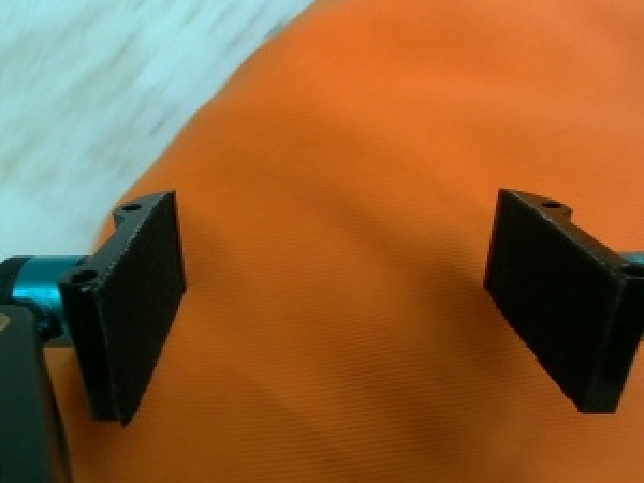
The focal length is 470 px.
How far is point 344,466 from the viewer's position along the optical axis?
0.104 meters

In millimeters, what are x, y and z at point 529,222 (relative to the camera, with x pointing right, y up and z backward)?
(43, 4, -99)

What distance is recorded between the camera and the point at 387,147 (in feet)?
0.497

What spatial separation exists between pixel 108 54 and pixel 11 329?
0.142m

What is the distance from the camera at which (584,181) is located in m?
0.159

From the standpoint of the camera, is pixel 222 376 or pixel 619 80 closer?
pixel 222 376

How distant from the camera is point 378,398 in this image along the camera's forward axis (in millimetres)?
114

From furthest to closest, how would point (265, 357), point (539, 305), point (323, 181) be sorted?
point (323, 181) > point (265, 357) > point (539, 305)

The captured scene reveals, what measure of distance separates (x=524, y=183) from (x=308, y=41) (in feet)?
0.288

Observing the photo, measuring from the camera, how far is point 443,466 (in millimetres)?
122

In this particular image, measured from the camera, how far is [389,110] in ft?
0.521

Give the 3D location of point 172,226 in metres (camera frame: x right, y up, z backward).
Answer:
(-0.035, 0.004, -0.109)

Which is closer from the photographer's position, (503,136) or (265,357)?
(265,357)

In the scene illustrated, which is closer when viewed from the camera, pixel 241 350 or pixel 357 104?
pixel 241 350

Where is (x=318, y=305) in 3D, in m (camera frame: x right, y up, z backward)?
(-0.001, -0.017, -0.125)

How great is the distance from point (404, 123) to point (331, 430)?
10.0cm

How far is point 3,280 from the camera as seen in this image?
0.081 meters

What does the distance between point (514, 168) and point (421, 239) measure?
1.76 inches

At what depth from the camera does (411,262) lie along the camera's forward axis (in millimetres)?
135

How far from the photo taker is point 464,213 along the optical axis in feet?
0.470

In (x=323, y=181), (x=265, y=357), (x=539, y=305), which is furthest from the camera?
(x=323, y=181)

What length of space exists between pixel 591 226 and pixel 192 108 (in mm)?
139

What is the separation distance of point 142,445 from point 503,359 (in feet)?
0.302
